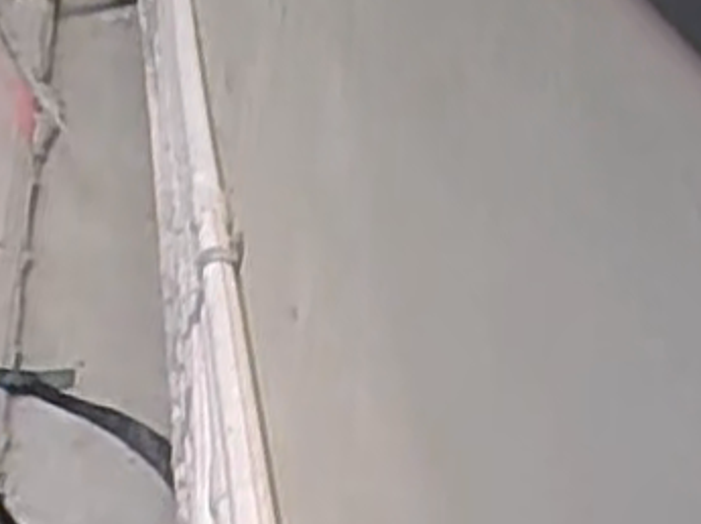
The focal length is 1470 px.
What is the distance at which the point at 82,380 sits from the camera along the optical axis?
1.322 metres

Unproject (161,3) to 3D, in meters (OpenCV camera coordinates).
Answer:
(-0.231, -0.317, 1.778)

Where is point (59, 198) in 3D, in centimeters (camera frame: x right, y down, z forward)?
(-30.1, -6.6, 151.1)

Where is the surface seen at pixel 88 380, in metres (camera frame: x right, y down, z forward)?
(-0.238, 0.108, 1.329)

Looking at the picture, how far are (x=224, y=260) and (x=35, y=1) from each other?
92.3 cm

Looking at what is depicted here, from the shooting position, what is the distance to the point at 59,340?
1.364m

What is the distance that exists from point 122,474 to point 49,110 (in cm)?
56.7

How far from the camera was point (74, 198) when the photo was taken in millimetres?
1508

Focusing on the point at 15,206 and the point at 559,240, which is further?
the point at 15,206

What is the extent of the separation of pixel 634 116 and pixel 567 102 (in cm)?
5.6

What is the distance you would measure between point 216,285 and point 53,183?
54.4 cm

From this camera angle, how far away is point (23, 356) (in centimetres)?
134.6

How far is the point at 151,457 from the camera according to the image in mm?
1230

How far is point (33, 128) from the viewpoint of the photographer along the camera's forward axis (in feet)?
5.308

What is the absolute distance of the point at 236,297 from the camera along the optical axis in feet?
3.370

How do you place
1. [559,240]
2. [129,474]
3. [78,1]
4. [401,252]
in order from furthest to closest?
[78,1], [129,474], [401,252], [559,240]

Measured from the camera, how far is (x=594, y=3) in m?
0.380

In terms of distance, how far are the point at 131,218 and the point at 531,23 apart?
1.044 meters

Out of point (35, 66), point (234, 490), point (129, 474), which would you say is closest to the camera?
point (234, 490)

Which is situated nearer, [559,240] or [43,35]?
[559,240]

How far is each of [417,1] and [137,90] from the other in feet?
3.543

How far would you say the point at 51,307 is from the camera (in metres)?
1.405

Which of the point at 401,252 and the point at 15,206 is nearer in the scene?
the point at 401,252
